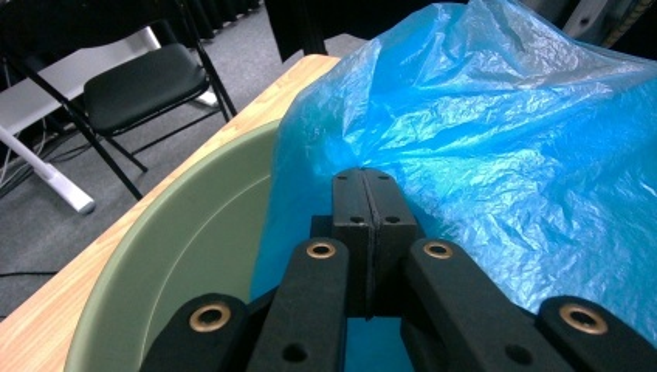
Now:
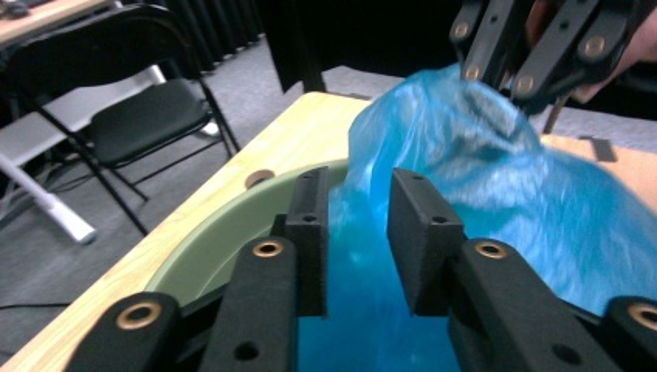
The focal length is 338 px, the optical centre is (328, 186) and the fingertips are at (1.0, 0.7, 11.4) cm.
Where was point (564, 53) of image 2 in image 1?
out of view
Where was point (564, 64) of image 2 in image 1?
out of view
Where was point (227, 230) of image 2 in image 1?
[206, 187]
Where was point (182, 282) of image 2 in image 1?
[160, 240]
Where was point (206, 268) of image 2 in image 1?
[189, 223]
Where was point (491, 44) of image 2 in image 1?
out of view
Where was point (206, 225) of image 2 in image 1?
[181, 182]
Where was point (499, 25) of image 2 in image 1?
out of view
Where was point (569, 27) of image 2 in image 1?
out of view
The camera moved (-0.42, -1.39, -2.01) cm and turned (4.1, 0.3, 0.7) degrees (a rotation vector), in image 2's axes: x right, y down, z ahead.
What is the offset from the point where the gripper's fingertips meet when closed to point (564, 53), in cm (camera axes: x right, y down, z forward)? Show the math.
Match in image 1: out of view, so can't triangulate
Depth by eye ~ 12.7 cm
Right of the camera ~ 9.0 cm
Down from the camera ~ -5.1 cm
Offset = (right, down, depth) - fingertips = (9.0, -5.1, 12.7) - (1.0, 0.7, 11.4) = (8.0, -5.8, 1.3) cm
Is that point where the fingertips would close? no
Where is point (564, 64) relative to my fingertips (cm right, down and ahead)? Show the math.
Match in image 1: out of view, so can't triangulate
Depth by eye ~ 12.9 cm
Right of the camera = (x - centre x) * depth / focal length = (564 - 328) * 12.9 / 338 = 9.0 cm
Down from the camera = (y - centre y) * depth / focal length = (64 - 186) * 12.9 / 338 = -4.7 cm
Offset = (right, down, depth) - fingertips = (9.0, -4.7, 12.9) - (1.0, 0.7, 11.4) = (8.0, -5.4, 1.5) cm
Is that point where the fingertips would close? no
